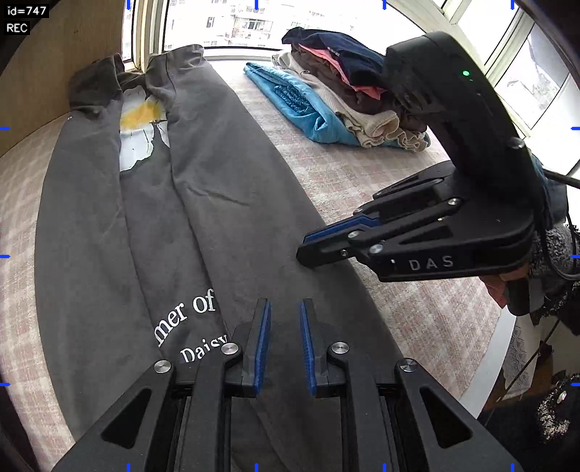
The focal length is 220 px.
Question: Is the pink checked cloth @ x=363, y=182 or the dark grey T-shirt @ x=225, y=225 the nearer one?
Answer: The dark grey T-shirt.

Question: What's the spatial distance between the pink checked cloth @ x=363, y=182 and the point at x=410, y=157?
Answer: 17.9 cm.

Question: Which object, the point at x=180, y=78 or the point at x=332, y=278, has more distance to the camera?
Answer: The point at x=180, y=78.

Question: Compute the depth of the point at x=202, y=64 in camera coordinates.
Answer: 27.0 cm.

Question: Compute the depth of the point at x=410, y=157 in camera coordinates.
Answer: 33.7 cm.

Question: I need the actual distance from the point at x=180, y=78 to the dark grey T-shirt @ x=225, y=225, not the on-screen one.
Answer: 28.0 cm.

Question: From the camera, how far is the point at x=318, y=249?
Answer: 14.8 cm.

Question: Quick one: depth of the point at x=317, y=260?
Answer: 15.7 cm.

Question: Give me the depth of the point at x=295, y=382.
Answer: 12.8 cm.

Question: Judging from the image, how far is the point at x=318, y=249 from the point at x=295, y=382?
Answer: 9.1 cm.

